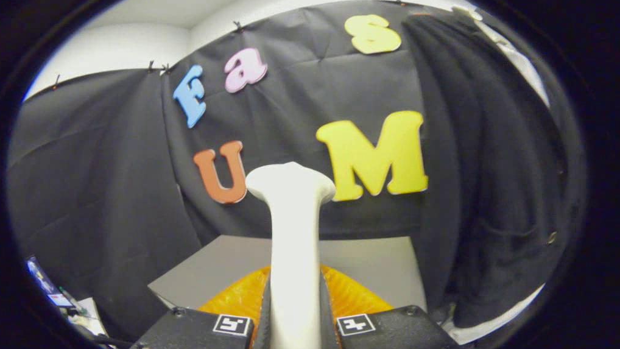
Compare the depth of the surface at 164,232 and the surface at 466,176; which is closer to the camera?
The surface at 466,176.
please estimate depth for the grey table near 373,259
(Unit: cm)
34.2 cm.
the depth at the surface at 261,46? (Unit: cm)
62.0 cm.
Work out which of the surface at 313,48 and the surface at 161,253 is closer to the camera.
The surface at 313,48.
